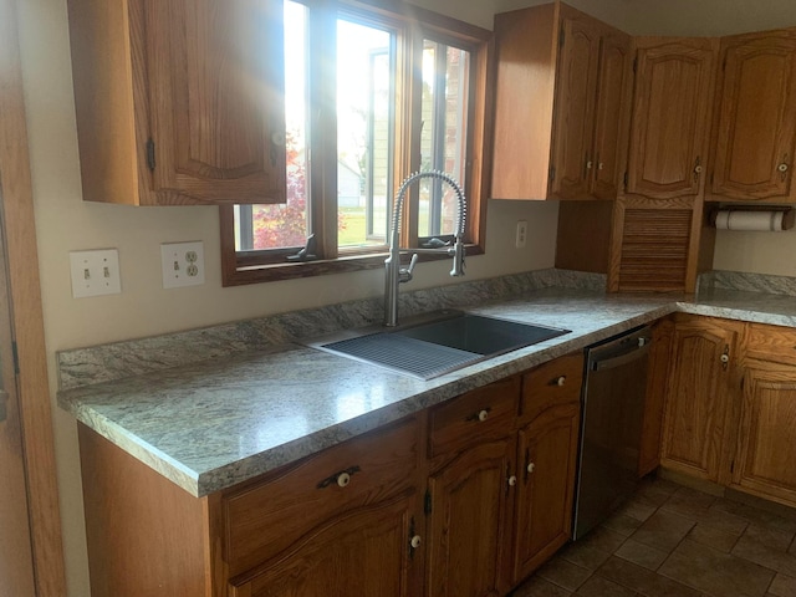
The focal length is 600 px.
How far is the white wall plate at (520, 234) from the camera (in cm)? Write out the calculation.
Opposite edges: (522, 220), (520, 248)
Real span ≈ 13.2 cm
Span in pixels = √((522 - 520)² + (248 - 220)²) = 28 px
Depth = focal length · real span / span in pixels = 600 · 13.2 / 28 = 282.9 cm
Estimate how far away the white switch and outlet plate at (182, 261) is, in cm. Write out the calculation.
Opposite edges: (181, 241), (181, 287)
Real span ≈ 12.4 cm
Span in pixels = 287 - 241 = 46 px
Depth = focal length · real span / span in pixels = 600 · 12.4 / 46 = 161.7 cm
